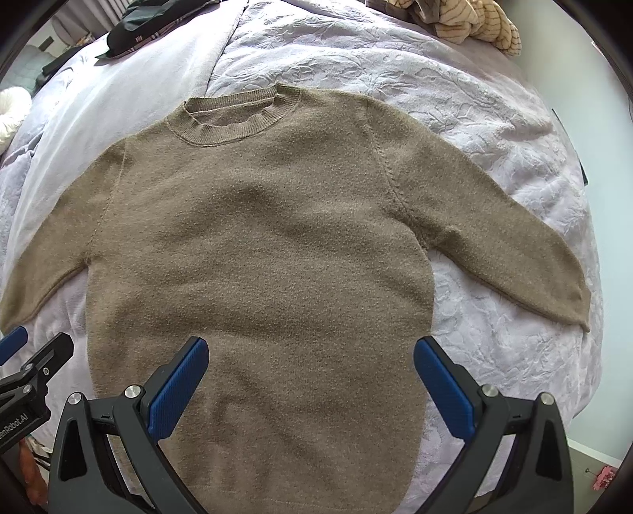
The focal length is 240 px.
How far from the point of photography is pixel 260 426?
0.639 ft

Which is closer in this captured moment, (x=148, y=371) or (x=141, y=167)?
(x=148, y=371)

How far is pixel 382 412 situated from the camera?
19.7 cm

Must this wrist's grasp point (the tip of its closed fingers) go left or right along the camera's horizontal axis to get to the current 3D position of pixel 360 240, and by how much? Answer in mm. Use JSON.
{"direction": "right", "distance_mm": 45}

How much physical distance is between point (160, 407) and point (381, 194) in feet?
0.785

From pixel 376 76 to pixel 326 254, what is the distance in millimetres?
253

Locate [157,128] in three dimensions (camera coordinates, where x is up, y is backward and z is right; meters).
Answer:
(0.193, -0.237, -0.208)

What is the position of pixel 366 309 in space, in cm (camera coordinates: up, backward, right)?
(-3.5, -21.1, 4.9)

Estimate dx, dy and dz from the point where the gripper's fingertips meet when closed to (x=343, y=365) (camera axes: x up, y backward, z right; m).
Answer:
(-0.047, -0.073, 0.027)

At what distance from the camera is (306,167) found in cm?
22.7

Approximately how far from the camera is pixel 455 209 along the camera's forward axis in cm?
21.8

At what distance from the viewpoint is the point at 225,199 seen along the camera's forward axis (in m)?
0.222

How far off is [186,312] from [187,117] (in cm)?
24.0

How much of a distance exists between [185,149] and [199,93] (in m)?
0.107

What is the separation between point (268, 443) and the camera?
192mm

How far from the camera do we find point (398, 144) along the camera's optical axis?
22.8 cm

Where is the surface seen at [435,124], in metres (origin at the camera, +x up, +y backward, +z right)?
(0.183, -0.235, 0.156)

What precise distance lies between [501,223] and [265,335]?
28.9cm

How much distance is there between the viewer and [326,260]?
21.9cm

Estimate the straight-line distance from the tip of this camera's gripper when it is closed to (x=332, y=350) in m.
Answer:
0.085

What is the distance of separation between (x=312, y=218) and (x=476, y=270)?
0.583 feet

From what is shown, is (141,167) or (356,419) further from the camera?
(141,167)

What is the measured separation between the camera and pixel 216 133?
0.784ft

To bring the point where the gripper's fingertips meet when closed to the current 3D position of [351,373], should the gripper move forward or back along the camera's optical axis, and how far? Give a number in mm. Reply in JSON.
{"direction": "forward", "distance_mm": 72}
